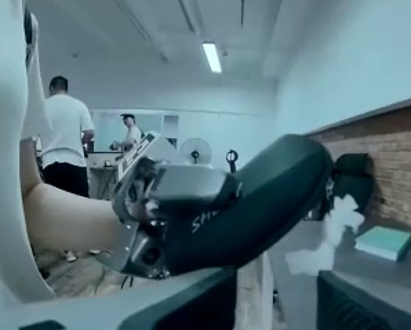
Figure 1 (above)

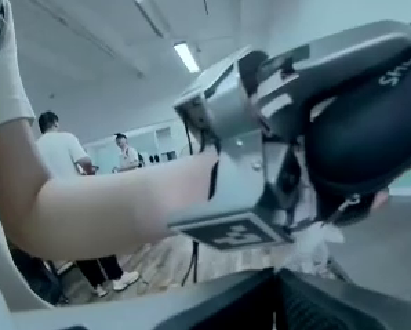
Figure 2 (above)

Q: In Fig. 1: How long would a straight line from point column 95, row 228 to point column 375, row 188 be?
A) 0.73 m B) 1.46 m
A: B)
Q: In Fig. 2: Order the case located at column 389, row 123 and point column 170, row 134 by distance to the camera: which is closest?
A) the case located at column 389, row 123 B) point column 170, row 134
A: A)
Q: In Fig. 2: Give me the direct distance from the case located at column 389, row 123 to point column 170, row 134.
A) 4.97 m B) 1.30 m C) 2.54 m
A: A)
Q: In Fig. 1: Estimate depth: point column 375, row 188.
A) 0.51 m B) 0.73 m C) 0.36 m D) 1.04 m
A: D)
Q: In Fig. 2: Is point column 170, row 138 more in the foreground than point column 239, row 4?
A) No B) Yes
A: A)
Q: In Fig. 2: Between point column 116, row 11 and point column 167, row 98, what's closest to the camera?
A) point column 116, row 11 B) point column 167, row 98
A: A)
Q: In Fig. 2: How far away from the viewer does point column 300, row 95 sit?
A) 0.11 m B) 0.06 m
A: A)
